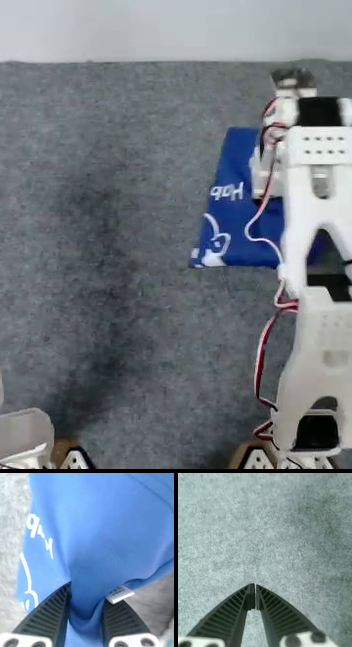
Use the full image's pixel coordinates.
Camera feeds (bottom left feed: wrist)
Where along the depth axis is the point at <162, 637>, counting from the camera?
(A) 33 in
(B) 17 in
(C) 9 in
C
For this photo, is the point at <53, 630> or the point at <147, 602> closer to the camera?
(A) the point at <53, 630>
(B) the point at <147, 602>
A
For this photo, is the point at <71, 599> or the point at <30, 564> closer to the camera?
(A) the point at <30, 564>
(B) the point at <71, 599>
B
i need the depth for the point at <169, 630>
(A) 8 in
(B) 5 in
A
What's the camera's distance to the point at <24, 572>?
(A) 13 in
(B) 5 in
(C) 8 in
C
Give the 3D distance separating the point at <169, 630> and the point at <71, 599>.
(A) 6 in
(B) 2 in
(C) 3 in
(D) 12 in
A
